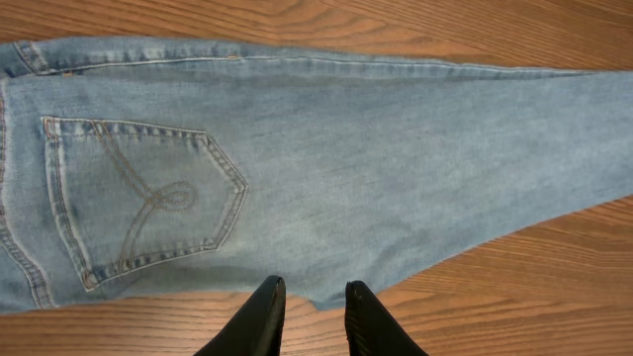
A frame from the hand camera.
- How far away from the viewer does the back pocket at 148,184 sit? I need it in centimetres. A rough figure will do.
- 29 centimetres
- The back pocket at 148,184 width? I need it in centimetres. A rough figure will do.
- 15 centimetres
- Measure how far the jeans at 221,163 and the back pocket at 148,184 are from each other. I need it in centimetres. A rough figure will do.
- 7 centimetres
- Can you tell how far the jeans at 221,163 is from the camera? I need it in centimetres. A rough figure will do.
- 31 centimetres
